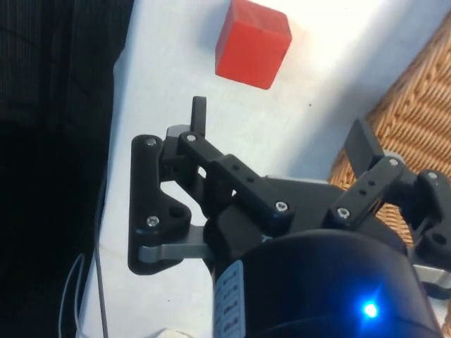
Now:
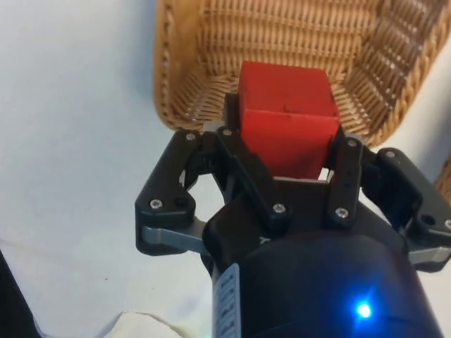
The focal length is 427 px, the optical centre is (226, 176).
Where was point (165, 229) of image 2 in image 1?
moved
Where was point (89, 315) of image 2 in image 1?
[135, 325]
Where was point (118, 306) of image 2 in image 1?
[164, 323]
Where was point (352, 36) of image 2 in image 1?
out of view
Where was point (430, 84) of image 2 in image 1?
out of view
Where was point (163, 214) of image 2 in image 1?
moved
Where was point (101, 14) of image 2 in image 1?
[286, 127]
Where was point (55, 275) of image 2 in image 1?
[128, 290]
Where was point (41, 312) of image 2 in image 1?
[95, 316]
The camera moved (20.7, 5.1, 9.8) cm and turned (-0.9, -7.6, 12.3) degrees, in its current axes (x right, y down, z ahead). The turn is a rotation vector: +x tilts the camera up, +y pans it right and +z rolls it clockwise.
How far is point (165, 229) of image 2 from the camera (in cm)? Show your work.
In image 1: it moved, so can't triangulate
Estimated depth ≈ 14.9 cm
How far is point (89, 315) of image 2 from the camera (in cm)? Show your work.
In image 1: (135, 325)
Lens distortion: small
Without the rotation = (135, 325) rotated by (0.9, 7.6, -12.3) degrees = (225, 325)
Shift in x = 225 - 89 = 136 px
Pixels from centre = 225 - 226 = -1 px
Depth = (focal length · move right - pixels from centre · move ahead) / shift = (427 · 20.7 - (-1) · 9.8) / 136 = (8838.9 - (-9.8)) / 136 = 8848.7 / 136 = 65.1 cm
